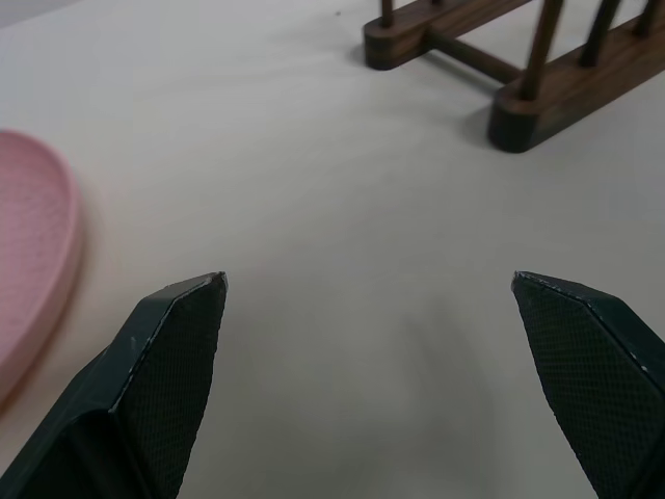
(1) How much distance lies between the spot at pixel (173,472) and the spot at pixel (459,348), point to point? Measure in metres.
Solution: 0.090 m
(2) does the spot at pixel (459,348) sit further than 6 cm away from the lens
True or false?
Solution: True
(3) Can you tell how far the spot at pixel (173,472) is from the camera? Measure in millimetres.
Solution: 69 mm
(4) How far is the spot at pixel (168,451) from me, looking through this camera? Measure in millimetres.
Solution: 68 mm
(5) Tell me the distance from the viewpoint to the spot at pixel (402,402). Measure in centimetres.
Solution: 11.9 cm
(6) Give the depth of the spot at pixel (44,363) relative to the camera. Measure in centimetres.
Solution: 15.3 cm
